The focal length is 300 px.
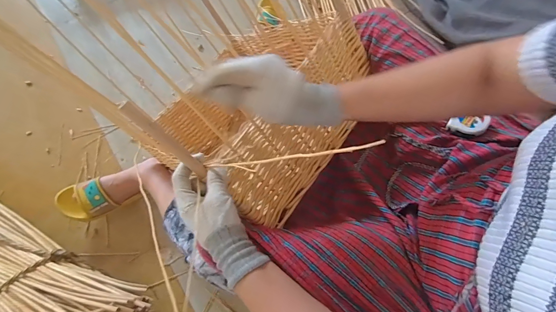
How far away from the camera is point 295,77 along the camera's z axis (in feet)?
1.23

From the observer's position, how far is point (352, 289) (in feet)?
1.33

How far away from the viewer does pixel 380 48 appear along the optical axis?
55.0 centimetres

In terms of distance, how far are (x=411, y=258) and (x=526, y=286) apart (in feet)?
0.70

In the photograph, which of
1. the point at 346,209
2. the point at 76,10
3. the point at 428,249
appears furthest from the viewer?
the point at 76,10

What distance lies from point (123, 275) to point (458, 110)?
0.76 meters

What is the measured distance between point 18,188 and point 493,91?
3.496 ft

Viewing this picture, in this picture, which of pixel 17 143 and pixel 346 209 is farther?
pixel 17 143

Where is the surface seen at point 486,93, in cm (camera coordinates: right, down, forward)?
(23.7, -7.1, 34.0)

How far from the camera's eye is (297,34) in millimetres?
639

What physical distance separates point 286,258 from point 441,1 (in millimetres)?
999

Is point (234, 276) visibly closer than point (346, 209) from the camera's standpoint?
Yes

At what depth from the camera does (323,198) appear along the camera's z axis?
673mm

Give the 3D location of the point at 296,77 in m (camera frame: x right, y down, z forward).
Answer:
(0.023, -0.099, 0.375)

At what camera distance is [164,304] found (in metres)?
0.73

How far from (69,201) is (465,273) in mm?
816

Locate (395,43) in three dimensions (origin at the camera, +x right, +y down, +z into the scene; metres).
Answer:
(0.211, -0.203, 0.540)

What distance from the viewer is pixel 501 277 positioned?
23.5cm

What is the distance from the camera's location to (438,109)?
0.37 meters

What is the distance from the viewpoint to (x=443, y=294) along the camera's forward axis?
0.37m

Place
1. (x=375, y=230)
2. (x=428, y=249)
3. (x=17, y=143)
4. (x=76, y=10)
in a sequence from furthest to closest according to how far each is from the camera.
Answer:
(x=76, y=10), (x=17, y=143), (x=375, y=230), (x=428, y=249)

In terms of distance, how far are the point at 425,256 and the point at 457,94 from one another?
21.7 cm

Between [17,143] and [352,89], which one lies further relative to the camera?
[17,143]
